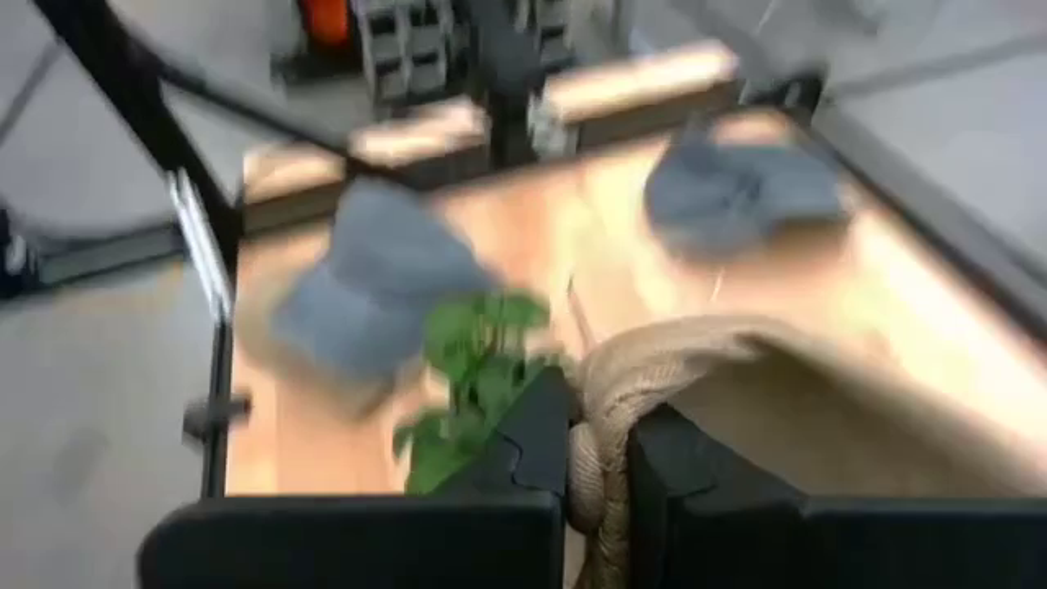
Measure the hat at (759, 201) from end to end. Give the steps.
True size ≈ 22.0 cm
Endpoints: (647, 184), (846, 215)
Apparent size = sqrt((846 - 647)^2 + (215 - 184)^2) = 201 px
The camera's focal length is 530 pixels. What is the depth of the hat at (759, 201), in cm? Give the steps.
Depth = focal length * true size / apparent size = 530 * 22.0 / 201 = 58.0 cm
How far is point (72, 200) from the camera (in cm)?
215.1
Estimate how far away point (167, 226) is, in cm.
64.9
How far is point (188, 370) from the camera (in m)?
1.554
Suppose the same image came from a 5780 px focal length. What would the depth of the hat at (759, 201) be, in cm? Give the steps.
Depth = focal length * true size / apparent size = 5780 * 22.0 / 201 = 632.6 cm
